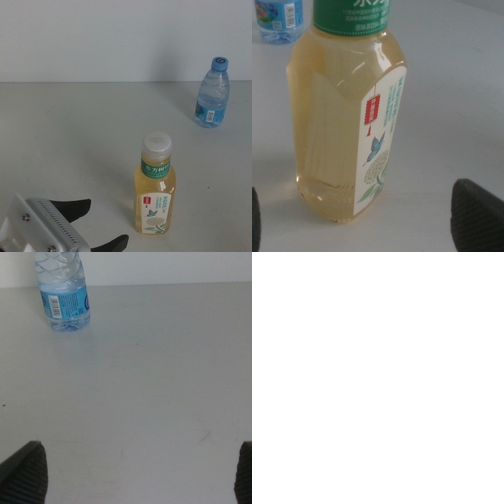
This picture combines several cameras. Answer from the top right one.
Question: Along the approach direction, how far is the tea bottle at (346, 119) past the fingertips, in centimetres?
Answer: 6.6 cm

